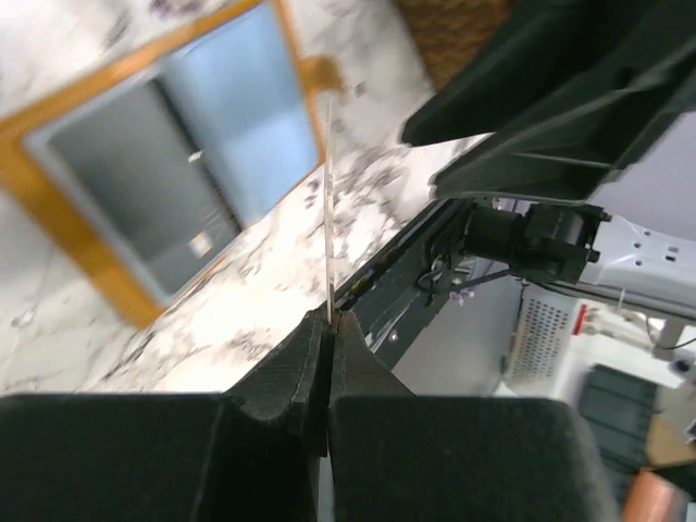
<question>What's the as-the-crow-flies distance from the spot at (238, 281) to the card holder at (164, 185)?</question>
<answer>About 8.3 cm</answer>
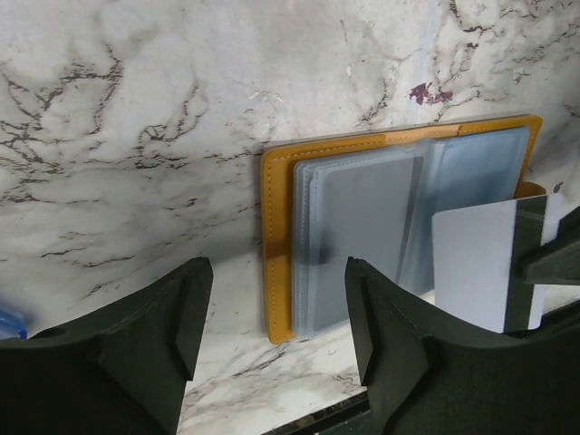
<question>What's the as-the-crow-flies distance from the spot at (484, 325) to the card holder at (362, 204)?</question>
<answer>About 10.0 cm</answer>
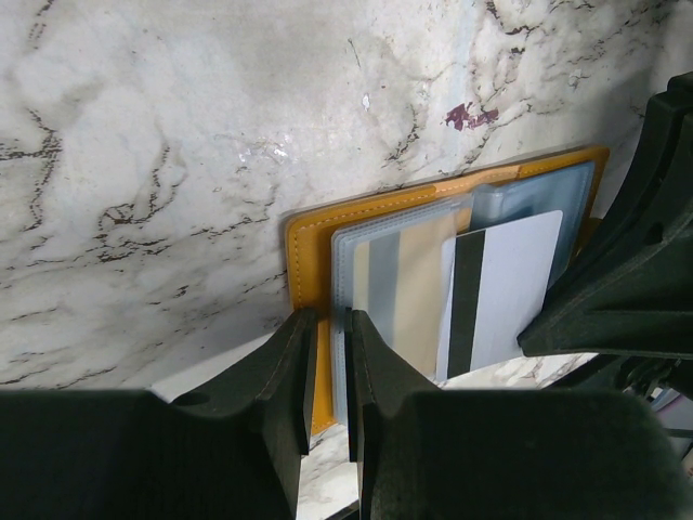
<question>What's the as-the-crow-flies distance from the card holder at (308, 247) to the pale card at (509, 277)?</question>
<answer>About 9.4 cm</answer>
